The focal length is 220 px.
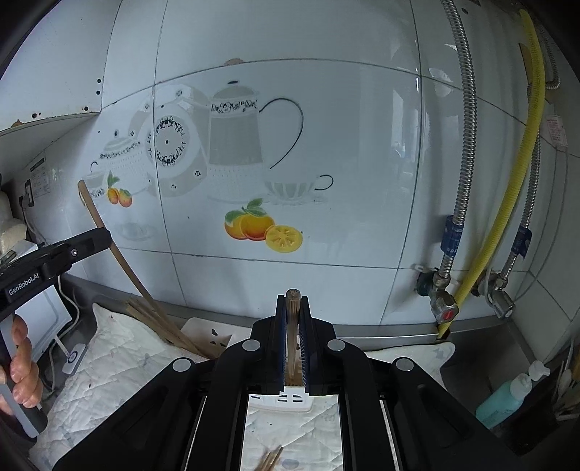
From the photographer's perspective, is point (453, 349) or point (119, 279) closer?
point (453, 349)

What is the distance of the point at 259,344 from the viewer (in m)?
0.076

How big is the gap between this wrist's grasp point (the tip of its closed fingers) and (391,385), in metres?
0.078

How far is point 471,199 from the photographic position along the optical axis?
0.218 m

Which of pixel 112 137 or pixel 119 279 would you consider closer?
pixel 112 137

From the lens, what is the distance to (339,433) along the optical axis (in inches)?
9.84

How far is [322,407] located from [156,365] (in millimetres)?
324

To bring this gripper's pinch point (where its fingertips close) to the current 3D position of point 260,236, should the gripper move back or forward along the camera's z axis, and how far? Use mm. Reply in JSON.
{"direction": "forward", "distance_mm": 151}

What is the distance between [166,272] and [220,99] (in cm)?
27.6

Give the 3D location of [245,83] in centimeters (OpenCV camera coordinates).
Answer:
(-4.9, -18.1, 19.7)

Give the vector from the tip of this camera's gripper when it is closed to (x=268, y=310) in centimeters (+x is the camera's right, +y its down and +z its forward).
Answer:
(-3.3, 6.4, 21.0)

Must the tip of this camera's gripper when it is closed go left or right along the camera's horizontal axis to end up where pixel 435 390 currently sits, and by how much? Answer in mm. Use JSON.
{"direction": "right", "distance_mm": 44}

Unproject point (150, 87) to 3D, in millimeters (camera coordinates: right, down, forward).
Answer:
(-186, -213, 199)

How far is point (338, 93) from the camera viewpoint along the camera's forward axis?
0.193 meters

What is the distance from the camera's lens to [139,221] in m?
0.293

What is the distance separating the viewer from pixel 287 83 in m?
0.194

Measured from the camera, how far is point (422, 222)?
0.802 feet

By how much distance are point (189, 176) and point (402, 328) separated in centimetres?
38.7

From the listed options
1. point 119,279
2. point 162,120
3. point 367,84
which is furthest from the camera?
point 119,279

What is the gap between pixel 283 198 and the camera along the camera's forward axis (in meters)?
0.255

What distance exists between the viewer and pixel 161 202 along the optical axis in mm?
274

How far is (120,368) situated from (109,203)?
0.331 meters

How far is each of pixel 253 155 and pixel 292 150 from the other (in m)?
0.044

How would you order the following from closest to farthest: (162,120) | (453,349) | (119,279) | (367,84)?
(367,84)
(162,120)
(453,349)
(119,279)

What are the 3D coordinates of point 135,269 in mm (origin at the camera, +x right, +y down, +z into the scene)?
(-285, 42, 341)

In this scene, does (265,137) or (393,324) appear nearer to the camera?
(265,137)

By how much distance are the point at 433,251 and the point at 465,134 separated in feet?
0.533
